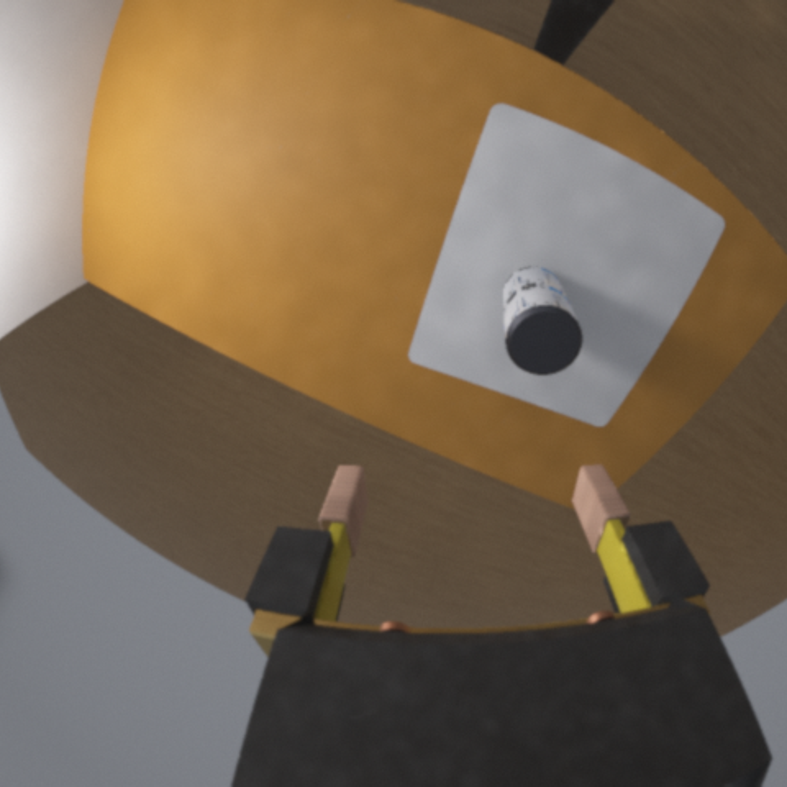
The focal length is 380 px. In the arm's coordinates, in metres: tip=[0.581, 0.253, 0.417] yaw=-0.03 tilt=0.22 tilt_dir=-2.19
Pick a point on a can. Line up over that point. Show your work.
Can: pixel (540, 323)
Spot straight below the gripper: (490, 244)
Gap right in the image ≈ 0.044 m
Gap up in the image ≈ -0.034 m
Image right, in the arm's axes = (cos(yaw), sin(yaw)) = (cos(-0.03), sin(-0.03)) = (1.000, -0.030)
Image up, in the arm's axes = (-sin(yaw), cos(yaw)) = (0.030, 1.000)
Move = gap right × image right + gap up × image up = 0.044 × (1.000, -0.030) + (-0.034) × (0.030, 1.000) = (0.043, -0.035) m
Goal = tip + move = (0.581, 0.253) + (0.043, -0.035) = (0.624, 0.218) m
Length of the move = √(0.043² + (-0.035)²) = 0.055 m
Already lined up (within 0.02 m)? 0.055 ≥ 0.02, so no
